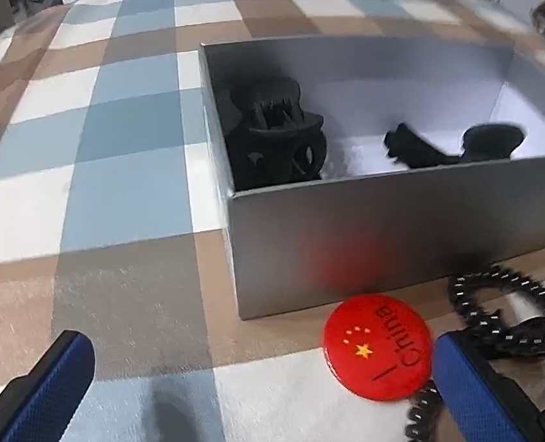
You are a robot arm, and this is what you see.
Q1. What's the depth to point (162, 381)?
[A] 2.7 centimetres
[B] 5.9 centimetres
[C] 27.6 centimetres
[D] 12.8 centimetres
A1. D

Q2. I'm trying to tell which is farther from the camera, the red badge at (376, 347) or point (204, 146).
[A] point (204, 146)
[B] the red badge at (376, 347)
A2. A

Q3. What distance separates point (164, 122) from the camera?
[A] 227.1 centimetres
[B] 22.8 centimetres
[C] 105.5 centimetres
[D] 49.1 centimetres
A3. B

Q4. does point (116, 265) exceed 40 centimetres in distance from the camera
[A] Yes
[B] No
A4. B

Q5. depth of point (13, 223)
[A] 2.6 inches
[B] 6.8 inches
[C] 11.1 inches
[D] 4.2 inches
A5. B

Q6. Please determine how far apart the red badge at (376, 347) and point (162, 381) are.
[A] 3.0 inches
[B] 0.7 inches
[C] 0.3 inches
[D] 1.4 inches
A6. A

